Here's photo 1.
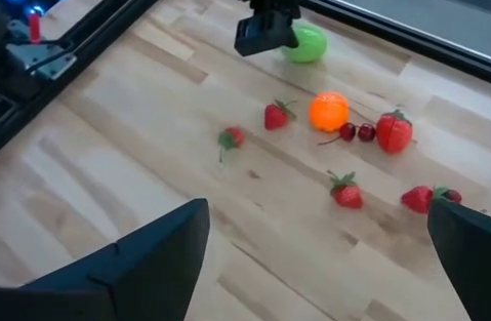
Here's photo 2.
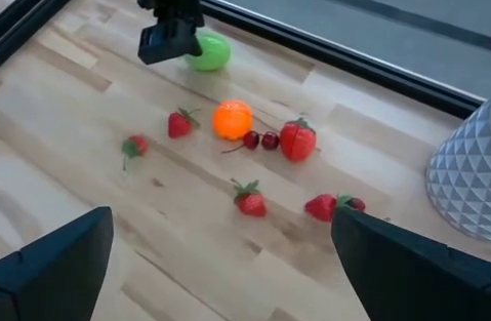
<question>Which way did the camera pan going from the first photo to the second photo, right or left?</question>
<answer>right</answer>
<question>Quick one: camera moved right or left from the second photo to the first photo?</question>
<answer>left</answer>
